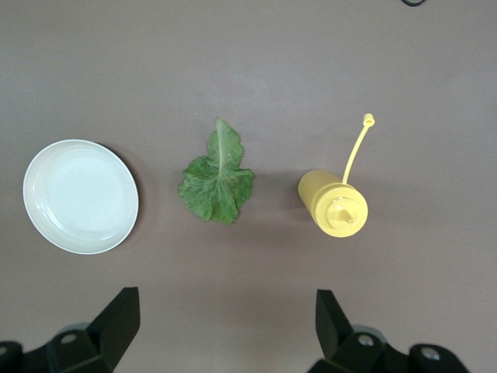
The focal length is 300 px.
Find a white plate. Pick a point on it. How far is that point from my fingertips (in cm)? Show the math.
Where the fingertips would meet: pixel (230, 297), depth ≈ 16.4 cm
White plate: pixel (80, 189), depth ≈ 51.9 cm
Ahead = object depth - fingertip depth = 51.9 - 16.4 = 35.5 cm
Right of the fingertips ≈ -28.5 cm
Down from the fingertips ≈ -5.6 cm
Straight-line distance = √(ahead² + right² + down²) = √(35.5² + (-28.5)² + (-5.6)²) = 45.9 cm
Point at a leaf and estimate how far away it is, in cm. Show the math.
Pixel: (214, 188)
Edges: (197, 214), (241, 145)
Apparent size = √((241 - 197)² + (214 - 145)²) = 82 px
Physical size ≈ 13.9 cm
Depth = focal length × physical size / apparent size = 300 × 13.9 / 82 = 50.9 cm
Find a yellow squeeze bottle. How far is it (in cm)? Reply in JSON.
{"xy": [337, 207], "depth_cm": 34.2}
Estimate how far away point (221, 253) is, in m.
0.538
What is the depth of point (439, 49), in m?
0.463
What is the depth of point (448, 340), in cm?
55.3
